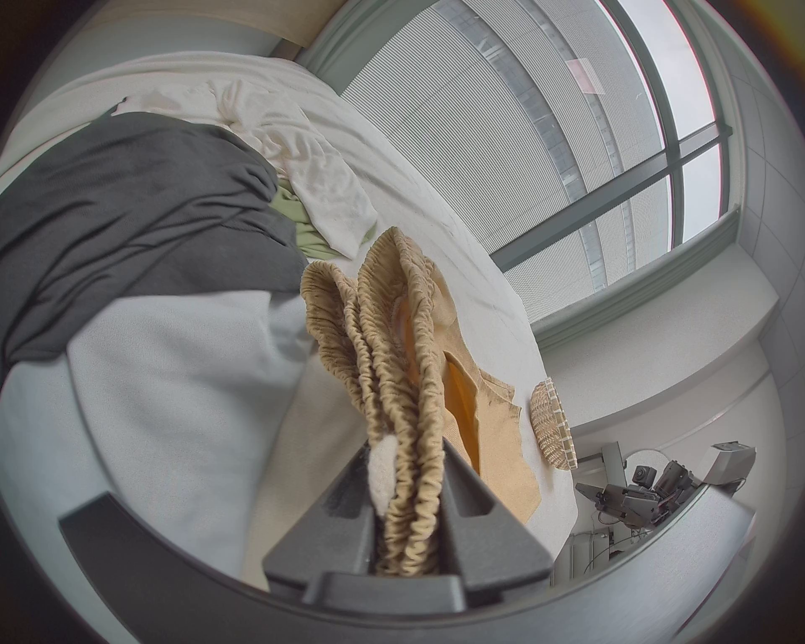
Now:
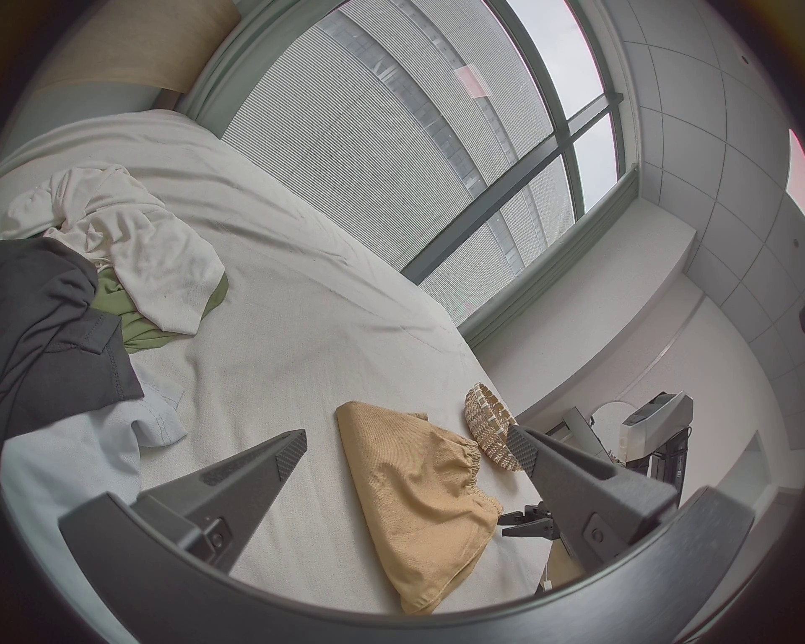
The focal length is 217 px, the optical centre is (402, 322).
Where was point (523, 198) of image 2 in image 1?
[621, 210]
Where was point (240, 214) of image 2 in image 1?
[374, 168]
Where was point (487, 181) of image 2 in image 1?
[587, 185]
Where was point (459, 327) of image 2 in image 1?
[532, 325]
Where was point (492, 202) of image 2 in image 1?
[590, 209]
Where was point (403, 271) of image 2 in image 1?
[491, 256]
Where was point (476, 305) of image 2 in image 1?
[551, 309]
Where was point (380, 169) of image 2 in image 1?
[489, 151]
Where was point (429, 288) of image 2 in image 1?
[511, 279]
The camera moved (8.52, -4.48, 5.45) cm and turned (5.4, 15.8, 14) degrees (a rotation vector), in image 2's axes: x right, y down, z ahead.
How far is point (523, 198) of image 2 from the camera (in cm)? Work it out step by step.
Match in image 1: (621, 210)
Lens distortion: too large to triangulate
Estimated depth ≈ 129.0 cm
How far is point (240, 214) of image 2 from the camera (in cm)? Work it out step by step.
Match in image 1: (374, 168)
Lens distortion: too large to triangulate
Estimated depth ≈ 37.6 cm
